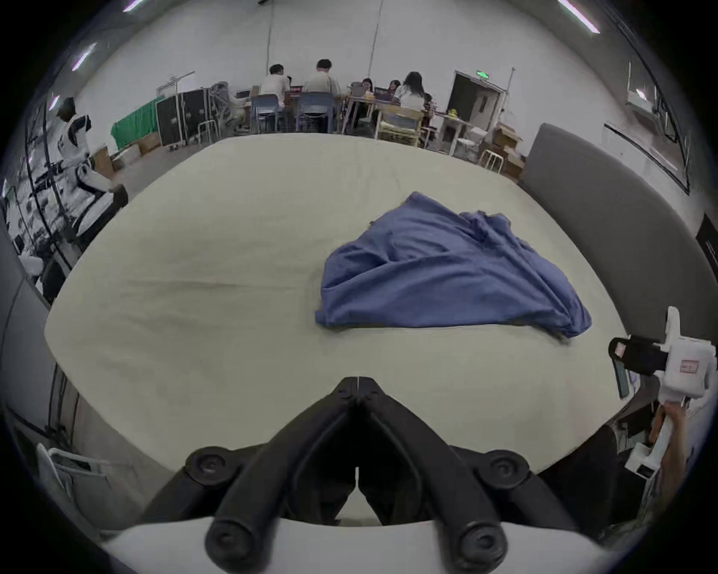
Comparing the spot at pixel (224,148) with the spot at pixel (207,383), the object at greater depth is the spot at pixel (224,148).
Depth comparison of the spot at pixel (416,172) and the spot at pixel (281,364): the farther is the spot at pixel (416,172).
The spot at pixel (444,265) has a depth from the camera of 360 millimetres.
